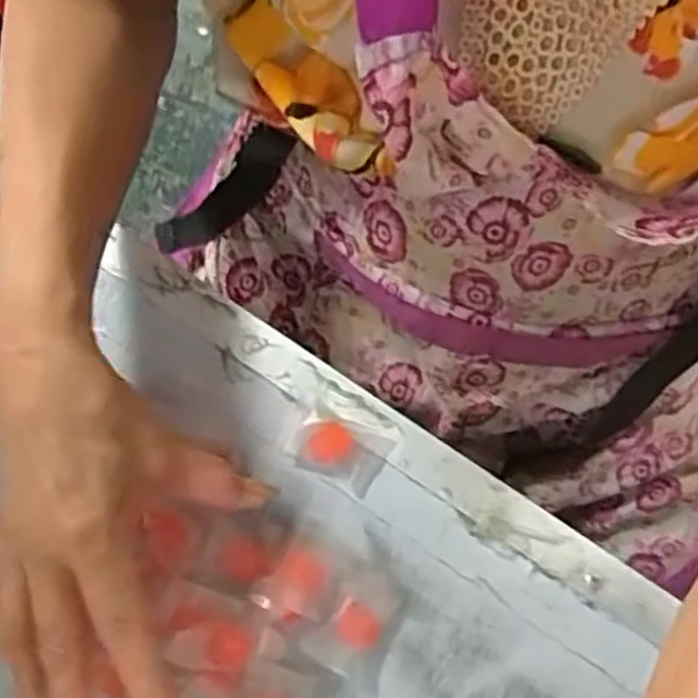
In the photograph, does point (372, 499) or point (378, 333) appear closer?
point (372, 499)

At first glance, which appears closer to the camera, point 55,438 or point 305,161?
point 55,438

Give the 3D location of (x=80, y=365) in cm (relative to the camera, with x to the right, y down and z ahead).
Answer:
(-10.8, 0.7, 29.7)

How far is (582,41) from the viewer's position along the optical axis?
0.813 feet

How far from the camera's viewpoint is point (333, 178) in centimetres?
40.0

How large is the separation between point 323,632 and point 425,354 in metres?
0.163

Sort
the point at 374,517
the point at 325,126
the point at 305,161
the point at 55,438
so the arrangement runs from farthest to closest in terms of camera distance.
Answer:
1. the point at 305,161
2. the point at 374,517
3. the point at 325,126
4. the point at 55,438

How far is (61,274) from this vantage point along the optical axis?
304 millimetres

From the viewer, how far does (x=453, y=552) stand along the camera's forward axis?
1.208 ft

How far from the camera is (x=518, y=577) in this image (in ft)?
1.202

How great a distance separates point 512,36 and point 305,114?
10.2 cm

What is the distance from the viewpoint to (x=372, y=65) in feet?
0.843

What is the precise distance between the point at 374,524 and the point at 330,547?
2.6cm

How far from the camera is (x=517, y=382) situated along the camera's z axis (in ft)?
1.402

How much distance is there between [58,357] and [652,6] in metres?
0.236

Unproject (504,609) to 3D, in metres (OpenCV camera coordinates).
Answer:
(0.078, 0.130, 0.363)

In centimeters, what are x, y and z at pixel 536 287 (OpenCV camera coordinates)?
(9.2, -2.9, 37.1)

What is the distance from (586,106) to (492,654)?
25.1 cm

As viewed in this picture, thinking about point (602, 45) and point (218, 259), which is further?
point (218, 259)

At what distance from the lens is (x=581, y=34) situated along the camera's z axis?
0.807 feet

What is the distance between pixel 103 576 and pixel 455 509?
0.176 m

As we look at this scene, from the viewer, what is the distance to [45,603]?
287mm

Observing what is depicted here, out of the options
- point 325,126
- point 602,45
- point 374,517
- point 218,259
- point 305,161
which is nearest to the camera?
point 602,45
